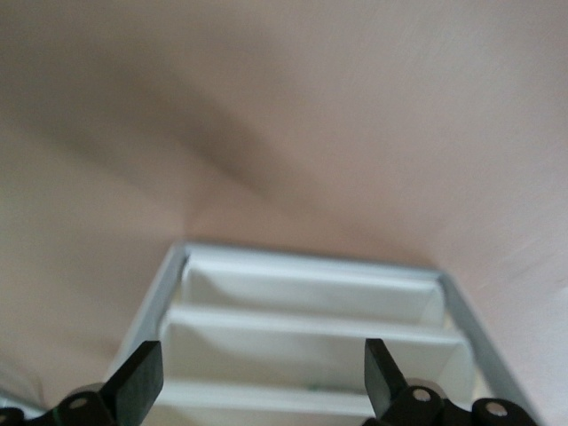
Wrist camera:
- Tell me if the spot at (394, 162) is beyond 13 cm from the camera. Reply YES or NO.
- YES.
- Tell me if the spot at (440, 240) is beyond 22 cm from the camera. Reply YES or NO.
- YES.
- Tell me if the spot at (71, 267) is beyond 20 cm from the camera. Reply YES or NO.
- YES.
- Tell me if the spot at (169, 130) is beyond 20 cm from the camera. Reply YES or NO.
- YES.
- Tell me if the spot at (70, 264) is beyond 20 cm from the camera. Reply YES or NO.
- YES.
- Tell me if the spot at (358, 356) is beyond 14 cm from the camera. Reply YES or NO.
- YES.
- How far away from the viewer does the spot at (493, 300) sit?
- 38.6 cm.
